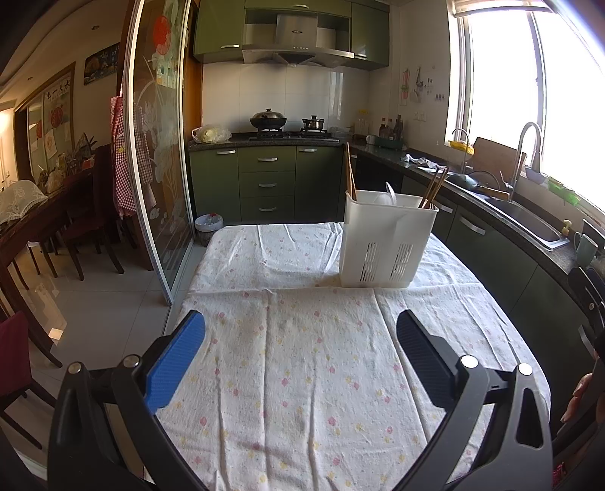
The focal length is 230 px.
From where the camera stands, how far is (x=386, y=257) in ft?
1.16

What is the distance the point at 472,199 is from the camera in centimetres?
67.4

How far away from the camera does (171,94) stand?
1.13 m

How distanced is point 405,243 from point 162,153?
1429mm

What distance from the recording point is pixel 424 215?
1.023ft

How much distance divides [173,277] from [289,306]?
4.191 ft

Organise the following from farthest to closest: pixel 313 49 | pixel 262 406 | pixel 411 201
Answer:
pixel 313 49
pixel 411 201
pixel 262 406

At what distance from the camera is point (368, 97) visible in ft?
6.76

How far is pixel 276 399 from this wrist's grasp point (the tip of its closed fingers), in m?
0.17

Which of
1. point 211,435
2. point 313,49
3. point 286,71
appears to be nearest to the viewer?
point 211,435

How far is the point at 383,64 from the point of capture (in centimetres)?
156.9

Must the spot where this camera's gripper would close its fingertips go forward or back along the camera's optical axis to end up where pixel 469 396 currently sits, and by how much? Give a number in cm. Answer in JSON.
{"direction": "back", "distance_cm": 8.5}

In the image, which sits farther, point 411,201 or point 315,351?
point 411,201

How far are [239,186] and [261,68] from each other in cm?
125.8

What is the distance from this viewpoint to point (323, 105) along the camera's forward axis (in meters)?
2.08

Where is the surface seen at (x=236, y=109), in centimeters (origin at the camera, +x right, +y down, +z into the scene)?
(-62.9, -137.1, 194.3)

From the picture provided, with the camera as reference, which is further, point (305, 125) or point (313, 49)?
point (305, 125)

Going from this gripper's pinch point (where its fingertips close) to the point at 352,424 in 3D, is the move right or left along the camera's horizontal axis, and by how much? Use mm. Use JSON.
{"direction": "right", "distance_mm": 57}

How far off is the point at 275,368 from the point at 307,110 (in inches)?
94.30

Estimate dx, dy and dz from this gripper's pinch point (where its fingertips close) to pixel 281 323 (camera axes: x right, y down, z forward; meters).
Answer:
(-0.027, 0.074, 0.194)

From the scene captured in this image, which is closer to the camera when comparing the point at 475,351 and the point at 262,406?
the point at 262,406

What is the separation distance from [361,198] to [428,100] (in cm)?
172.3

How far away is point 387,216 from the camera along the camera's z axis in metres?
0.32

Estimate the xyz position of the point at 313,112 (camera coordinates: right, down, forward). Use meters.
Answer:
(0.139, -1.399, 2.098)

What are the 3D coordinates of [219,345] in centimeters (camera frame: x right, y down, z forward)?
(-10.9, 13.1, 28.3)

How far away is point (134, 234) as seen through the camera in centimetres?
168.5

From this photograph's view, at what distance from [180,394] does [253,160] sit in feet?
5.87
